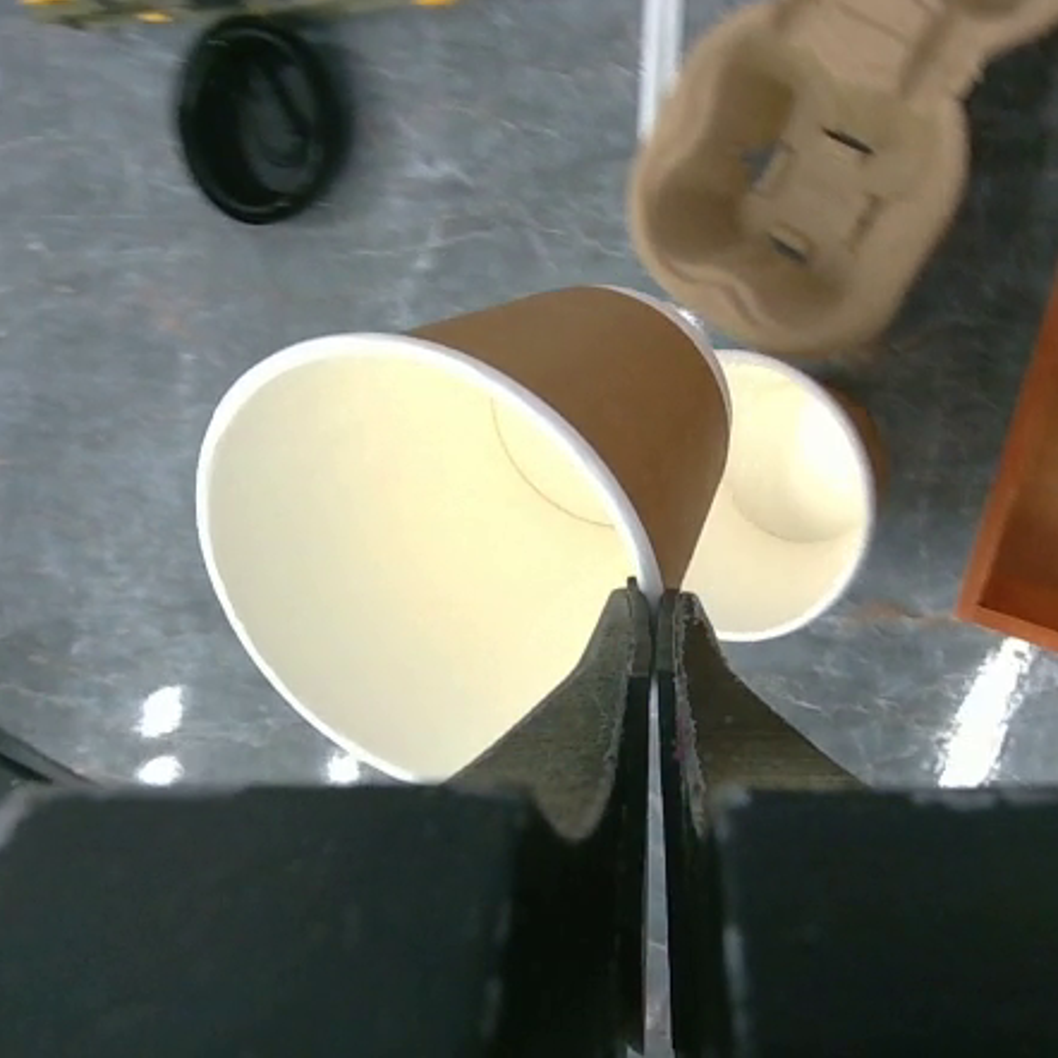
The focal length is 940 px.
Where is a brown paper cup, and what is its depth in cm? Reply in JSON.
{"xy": [427, 501], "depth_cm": 20.8}
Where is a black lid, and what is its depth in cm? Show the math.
Pixel: (262, 113)
Opposite edges: (213, 29), (303, 209)
Apparent span = √((303 - 213)² + (209 - 29)²) = 201 px
Physical span ≈ 9.1 cm
Depth = focal length × physical span / apparent span = 940 × 9.1 / 201 = 42.6 cm
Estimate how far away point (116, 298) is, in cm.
50.3
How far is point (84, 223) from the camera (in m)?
0.50
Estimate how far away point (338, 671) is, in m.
0.18
